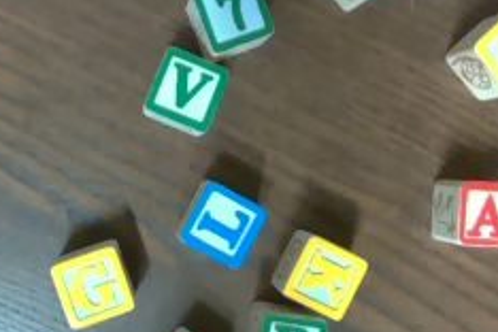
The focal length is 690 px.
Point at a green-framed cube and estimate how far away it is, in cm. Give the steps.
Pixel: (188, 88)
Edge pixels: (172, 127), (201, 58)
Size in pixels = √((201 − 172)² + (127 − 58)²) = 75 px
Actual size ≈ 3.3 cm
Distance = focal length × actual size / size in pixels = 690 × 3.3 / 75 = 30.4 cm
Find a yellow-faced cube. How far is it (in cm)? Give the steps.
Pixel: (90, 277)
Edge pixels: (81, 252), (104, 321)
Size in pixels = √((104 − 81)² + (321 − 252)²) = 73 px
Actual size ≈ 3.2 cm
Distance = focal length × actual size / size in pixels = 690 × 3.2 / 73 = 30.2 cm
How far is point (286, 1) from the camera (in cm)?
33.5
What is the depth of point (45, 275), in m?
0.333
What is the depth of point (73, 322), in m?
0.305
